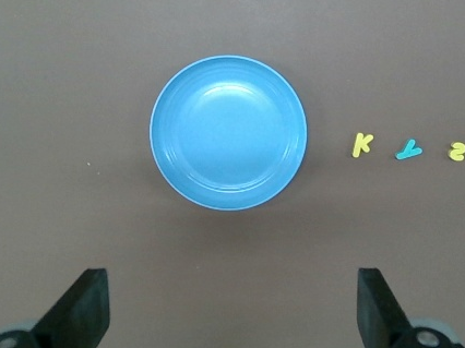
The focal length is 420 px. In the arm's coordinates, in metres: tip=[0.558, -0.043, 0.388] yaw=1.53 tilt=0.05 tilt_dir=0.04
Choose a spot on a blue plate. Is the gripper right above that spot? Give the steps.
Blue plate: at (227, 118)
Going straight down, the gripper lands at: (252, 125)
Error right in the picture ≈ -0.031 m
Error up in the picture ≈ 0.010 m
Picture right, in the arm's axes = (cos(yaw), sin(yaw)) = (cos(1.53), sin(1.53)) = (0.041, 0.999)
Picture up, in the arm's axes = (-sin(yaw), cos(yaw)) = (-0.999, 0.041)
Move = error right × picture right + error up × picture up = -0.031 × (0.041, 0.999) + 0.010 × (-0.999, 0.041) = (-0.011, -0.031) m
Target = tip + move = (0.558, -0.043) + (-0.011, -0.031) = (0.547, -0.074) m
Length of the move = √((-0.011)² + (-0.031)²) = 0.033 m
Lined up (within 0.02 m)? 0.033 ≥ 0.02, so no
